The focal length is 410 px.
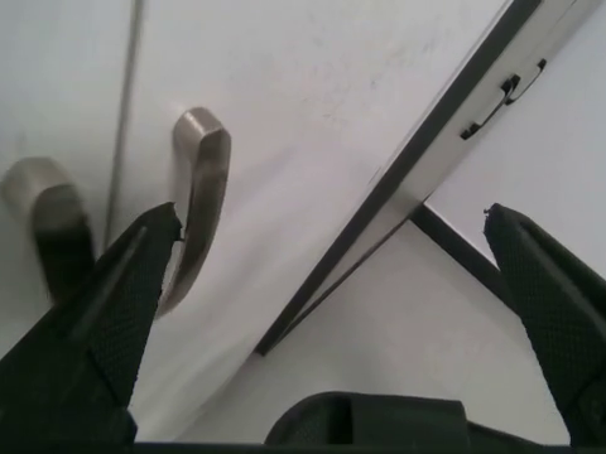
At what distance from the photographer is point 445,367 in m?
1.063

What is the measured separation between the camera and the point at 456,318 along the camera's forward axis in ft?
4.036

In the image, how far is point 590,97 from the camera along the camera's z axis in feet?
3.439

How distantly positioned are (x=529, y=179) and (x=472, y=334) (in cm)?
48.8

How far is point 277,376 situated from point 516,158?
0.924 metres

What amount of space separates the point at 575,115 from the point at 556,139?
2.92 inches

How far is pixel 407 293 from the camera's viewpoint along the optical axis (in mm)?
1183

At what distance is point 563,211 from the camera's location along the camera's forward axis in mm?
1199

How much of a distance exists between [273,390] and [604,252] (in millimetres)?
1040

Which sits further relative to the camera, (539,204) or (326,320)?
(539,204)

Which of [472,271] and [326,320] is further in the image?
[472,271]

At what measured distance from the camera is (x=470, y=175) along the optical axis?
1295mm

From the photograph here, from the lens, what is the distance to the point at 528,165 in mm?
1197

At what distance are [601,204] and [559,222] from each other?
0.376 feet

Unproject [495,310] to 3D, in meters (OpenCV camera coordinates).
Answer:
(0.627, 0.274, 1.335)

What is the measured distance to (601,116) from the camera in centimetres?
105.6

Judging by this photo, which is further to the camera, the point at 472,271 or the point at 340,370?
the point at 472,271

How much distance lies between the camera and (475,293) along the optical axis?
4.420 ft

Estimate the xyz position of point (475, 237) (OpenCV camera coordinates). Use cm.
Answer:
(56.3, 3.5, 134.4)

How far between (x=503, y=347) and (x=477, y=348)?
3.62 inches

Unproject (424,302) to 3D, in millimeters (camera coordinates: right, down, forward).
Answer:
(355, 220, 1199)
